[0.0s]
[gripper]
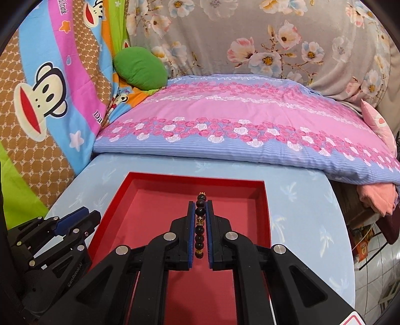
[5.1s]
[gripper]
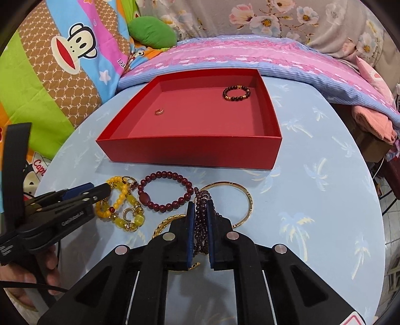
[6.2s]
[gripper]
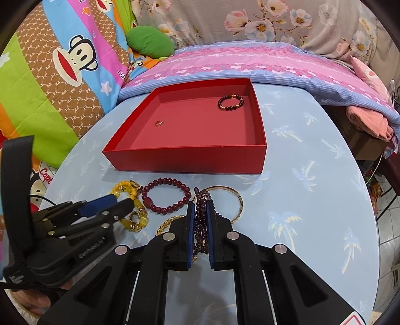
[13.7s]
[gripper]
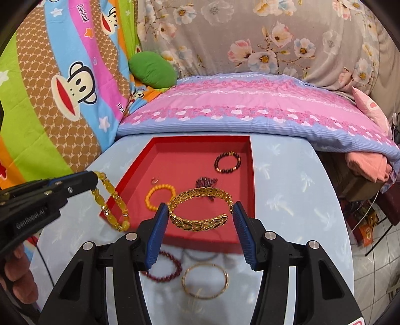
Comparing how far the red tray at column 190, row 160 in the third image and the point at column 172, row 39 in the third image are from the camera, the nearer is the red tray at column 190, row 160 in the third image.
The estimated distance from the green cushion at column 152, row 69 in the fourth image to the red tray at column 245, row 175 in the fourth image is 84.5 cm.
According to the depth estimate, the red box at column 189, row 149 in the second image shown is 16.6 cm from the camera.
